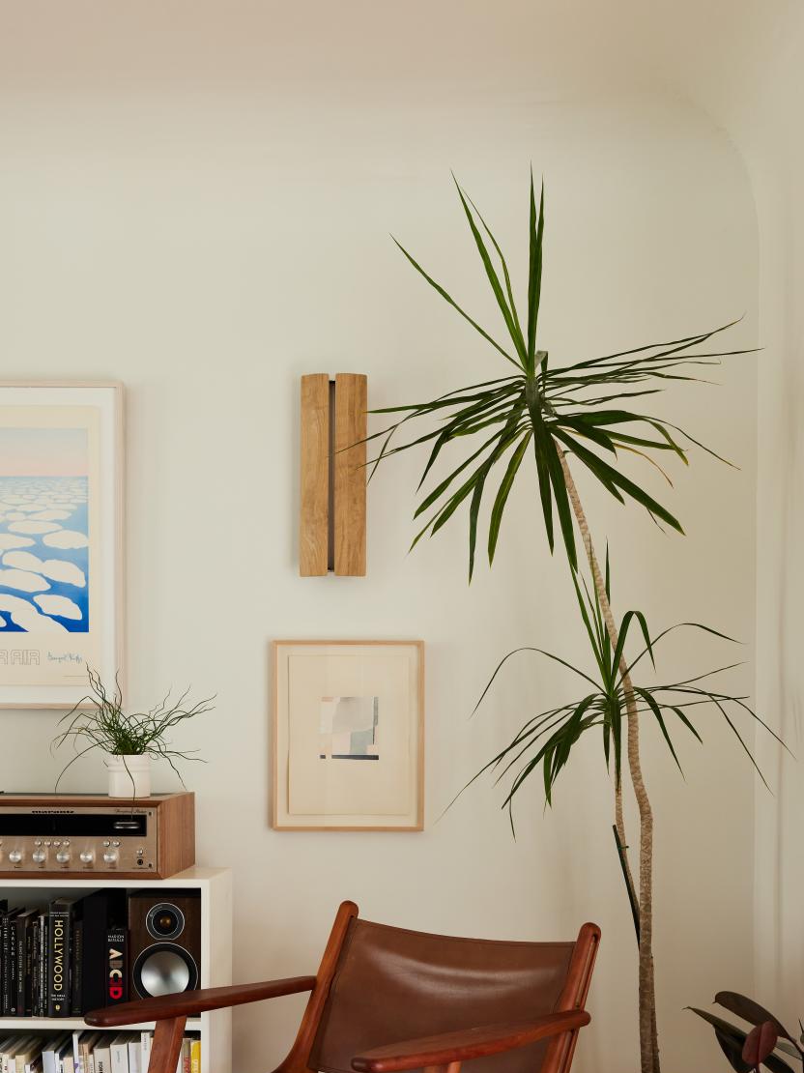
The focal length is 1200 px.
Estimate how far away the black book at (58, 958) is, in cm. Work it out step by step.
Endpoints: (60, 900), (58, 1017)
True size ≈ 29.2 cm
Size in the image = √((60 - 58)² + (1017 - 900)²) = 117 px
Depth = focal length · true size / size in the image = 1200 · 29.2 / 117 = 299.5 cm
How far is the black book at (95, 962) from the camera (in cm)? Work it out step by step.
Endpoints: (101, 888), (99, 1009)
True size ≈ 30.3 cm
Size in the image = √((101 - 99)² + (1009 - 888)²) = 121 px
Depth = focal length · true size / size in the image = 1200 · 30.3 / 121 = 300.5 cm
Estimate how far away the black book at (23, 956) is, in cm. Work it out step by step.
Endpoints: (23, 909), (22, 1017)
True size ≈ 26.9 cm
Size in the image = √((23 - 22)² + (1017 - 909)²) = 108 px
Depth = focal length · true size / size in the image = 1200 · 26.9 / 108 = 298.9 cm
